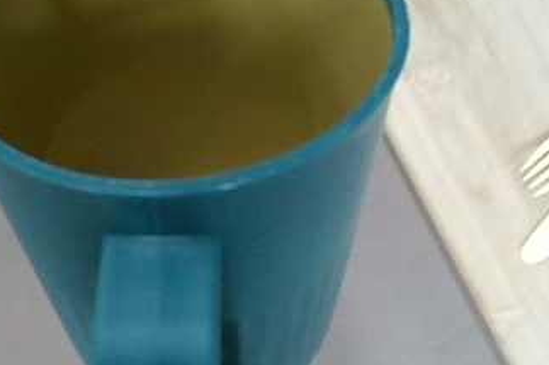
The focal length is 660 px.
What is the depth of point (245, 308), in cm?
12.0
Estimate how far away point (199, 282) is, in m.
0.095
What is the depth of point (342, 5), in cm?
13.1
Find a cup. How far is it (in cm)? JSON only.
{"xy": [169, 70], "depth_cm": 16.3}
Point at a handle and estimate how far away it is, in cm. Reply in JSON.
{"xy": [153, 359], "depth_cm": 9.1}
